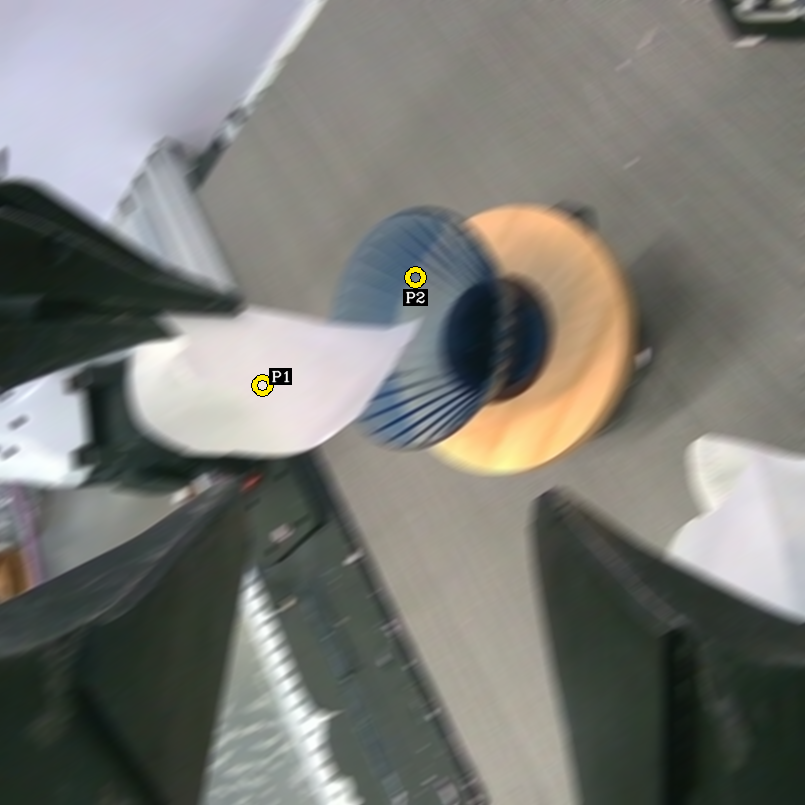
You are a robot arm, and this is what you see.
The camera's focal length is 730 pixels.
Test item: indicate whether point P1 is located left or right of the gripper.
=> Left.
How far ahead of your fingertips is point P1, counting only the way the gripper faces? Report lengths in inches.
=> Roughly 3.1 in.
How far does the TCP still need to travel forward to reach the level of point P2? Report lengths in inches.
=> Roughly 6.4 in.
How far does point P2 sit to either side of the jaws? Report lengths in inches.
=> 0.3 in to the right.
